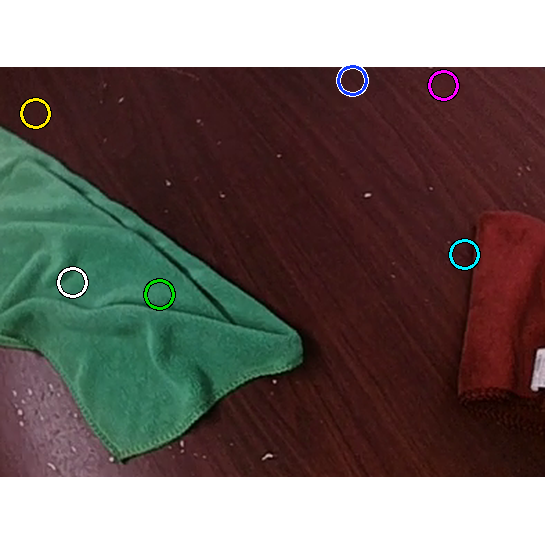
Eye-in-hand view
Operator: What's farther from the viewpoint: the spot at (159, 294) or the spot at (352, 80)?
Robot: The spot at (352, 80).
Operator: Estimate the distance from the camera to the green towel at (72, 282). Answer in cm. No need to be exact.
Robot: 32 cm.
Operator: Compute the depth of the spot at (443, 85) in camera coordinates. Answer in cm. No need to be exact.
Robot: 41 cm.
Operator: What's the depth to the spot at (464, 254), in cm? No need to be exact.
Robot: 33 cm.
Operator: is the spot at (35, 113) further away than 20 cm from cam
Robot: Yes.
